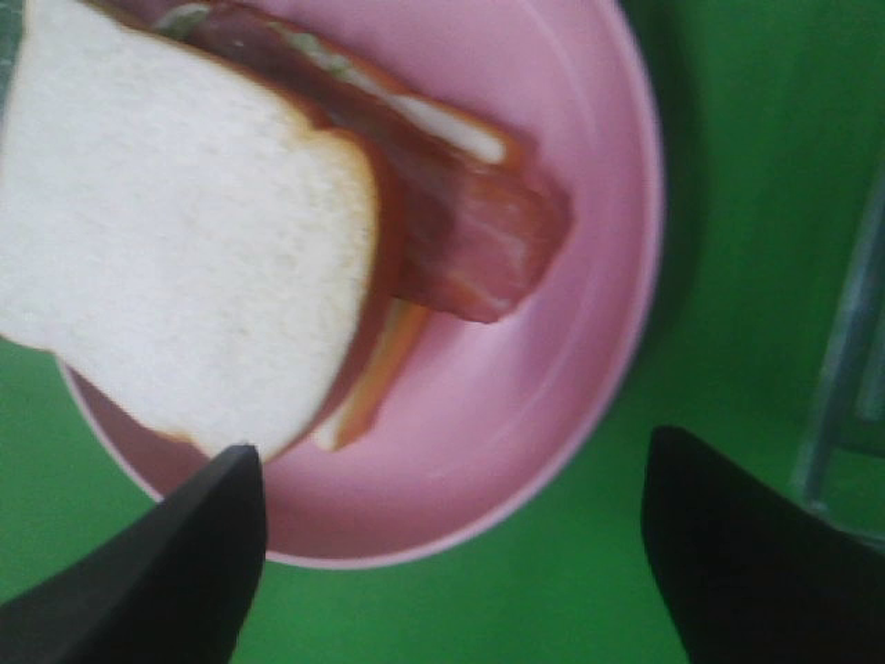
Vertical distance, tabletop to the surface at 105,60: 2 in
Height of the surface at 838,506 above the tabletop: 0 in
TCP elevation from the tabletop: 4 in
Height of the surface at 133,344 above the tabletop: 2 in
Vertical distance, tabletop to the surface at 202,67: 2 in
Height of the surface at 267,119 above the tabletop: 2 in
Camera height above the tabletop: 8 in
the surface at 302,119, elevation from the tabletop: 2 in
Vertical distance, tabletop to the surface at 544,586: 0 in
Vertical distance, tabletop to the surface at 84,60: 2 in
